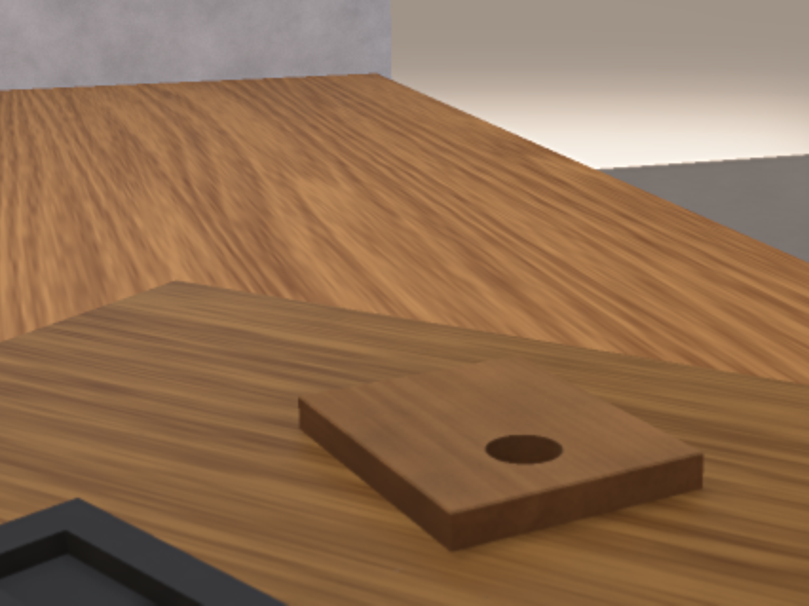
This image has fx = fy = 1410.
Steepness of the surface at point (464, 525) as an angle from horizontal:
90°
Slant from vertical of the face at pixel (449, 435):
90°
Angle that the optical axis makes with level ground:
16°
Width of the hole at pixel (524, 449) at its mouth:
0.018 m
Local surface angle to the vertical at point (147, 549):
90°
